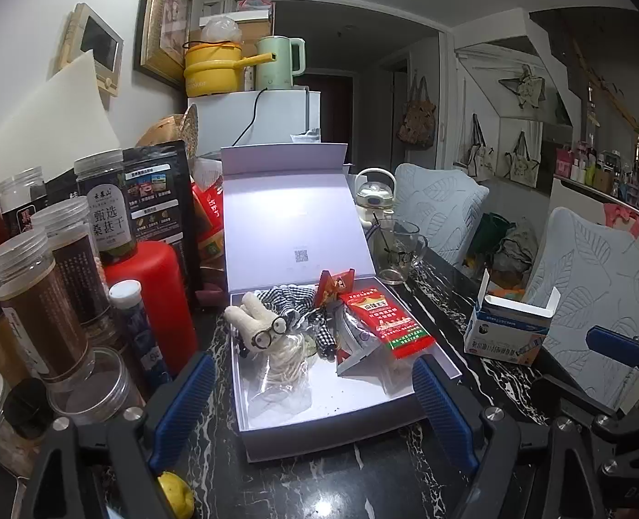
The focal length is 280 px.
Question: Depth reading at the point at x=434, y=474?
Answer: 19.3 cm

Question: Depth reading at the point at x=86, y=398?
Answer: 13.9 cm

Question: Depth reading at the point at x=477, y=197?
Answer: 58.2 cm

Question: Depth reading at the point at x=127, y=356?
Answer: 22.1 cm

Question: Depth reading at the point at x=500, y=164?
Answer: 198.5 cm

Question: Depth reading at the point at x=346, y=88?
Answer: 345.6 cm

